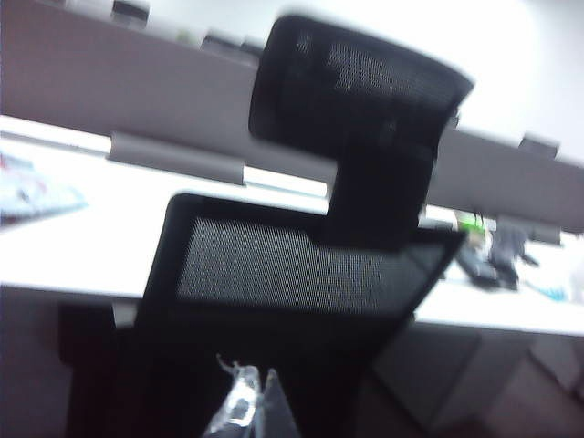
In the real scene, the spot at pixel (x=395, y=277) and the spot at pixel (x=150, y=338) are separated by 35 cm, point to point.
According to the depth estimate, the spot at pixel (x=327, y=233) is 47 cm from the camera.
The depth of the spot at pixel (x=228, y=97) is 117 cm.
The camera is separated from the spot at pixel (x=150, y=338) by 53 cm.
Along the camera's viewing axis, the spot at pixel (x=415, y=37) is 245 cm out.
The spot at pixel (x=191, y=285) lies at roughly 50 cm from the camera.
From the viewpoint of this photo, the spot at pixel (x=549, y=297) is 113 cm away.
